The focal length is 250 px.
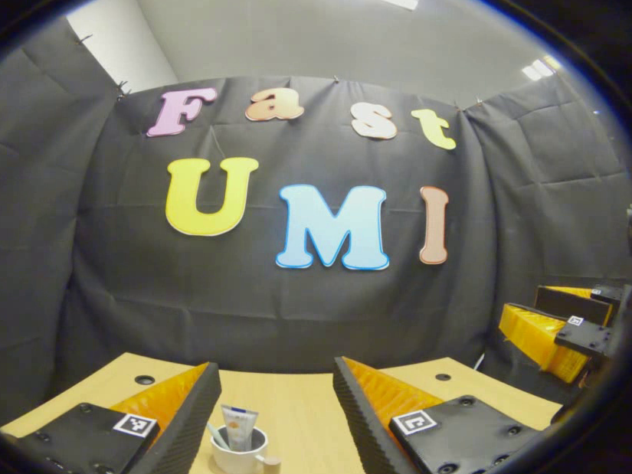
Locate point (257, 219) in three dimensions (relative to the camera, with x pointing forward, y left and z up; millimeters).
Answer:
(836, 205, 72)

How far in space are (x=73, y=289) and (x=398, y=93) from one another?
78.60 inches

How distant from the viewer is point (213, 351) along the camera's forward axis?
2.315 ft

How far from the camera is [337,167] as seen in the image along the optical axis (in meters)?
0.938

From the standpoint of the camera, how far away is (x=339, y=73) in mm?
1284

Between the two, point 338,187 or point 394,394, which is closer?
point 394,394

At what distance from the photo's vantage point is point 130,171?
795 mm

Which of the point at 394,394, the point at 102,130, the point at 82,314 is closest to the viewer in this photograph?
the point at 394,394

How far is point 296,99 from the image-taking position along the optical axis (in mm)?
1045

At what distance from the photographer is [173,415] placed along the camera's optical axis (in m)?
0.061

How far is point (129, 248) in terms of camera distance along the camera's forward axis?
0.721m

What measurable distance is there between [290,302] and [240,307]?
0.173 meters

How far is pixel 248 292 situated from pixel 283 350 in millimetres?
264

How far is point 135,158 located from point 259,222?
680mm

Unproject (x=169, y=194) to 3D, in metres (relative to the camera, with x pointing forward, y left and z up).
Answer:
(0.801, 0.548, 0.194)

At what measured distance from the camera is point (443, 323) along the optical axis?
886 millimetres
